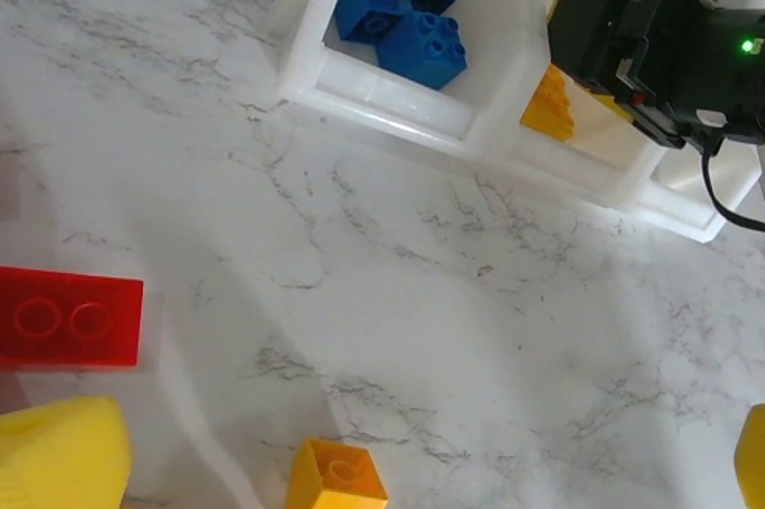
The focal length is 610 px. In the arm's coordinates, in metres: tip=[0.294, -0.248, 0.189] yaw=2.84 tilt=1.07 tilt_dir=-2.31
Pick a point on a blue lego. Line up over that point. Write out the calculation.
Blue lego: pixel (422, 50)
Where the gripper would land: (143, 467)
Offset right in the image ≈ 0.093 m
Offset up in the image ≈ 0.214 m
Image right, in the arm's axes = (cos(yaw), sin(yaw)) = (cos(2.84), sin(2.84)) = (-0.955, 0.297)
Image up, in the arm's axes = (-sin(yaw), cos(yaw)) = (-0.297, -0.955)
Move = offset right × image right + offset up × image up = 0.093 × (-0.955, 0.297) + 0.214 × (-0.297, -0.955) = (-0.152, -0.177) m
Target = tip + move = (0.294, -0.248) + (-0.152, -0.177) = (0.142, -0.425) m
Distance to move = √((-0.152)² + (-0.177)²) = 0.233 m
Lined up before the move (within 0.02 m)? 0.233 ≥ 0.02, so no
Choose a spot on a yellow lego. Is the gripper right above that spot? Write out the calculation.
Yellow lego: pixel (337, 497)
Where the gripper would land: (143, 467)
Offset right in the image ≈ 0.067 m
Offset up in the image ≈ -0.009 m
Image right, in the arm's axes = (cos(yaw), sin(yaw)) = (cos(2.84), sin(2.84)) = (-0.955, 0.297)
Image up, in the arm's axes = (-sin(yaw), cos(yaw)) = (-0.297, -0.955)
Move = offset right × image right + offset up × image up = 0.067 × (-0.955, 0.297) + (-0.009) × (-0.297, -0.955) = (-0.061, 0.028) m
Target = tip + move = (0.294, -0.248) + (-0.061, 0.028) = (0.233, -0.220) m
Distance to move = √((-0.061)² + 0.028²) = 0.067 m
Lined up (within 0.02 m)? 0.067 ≥ 0.02, so no
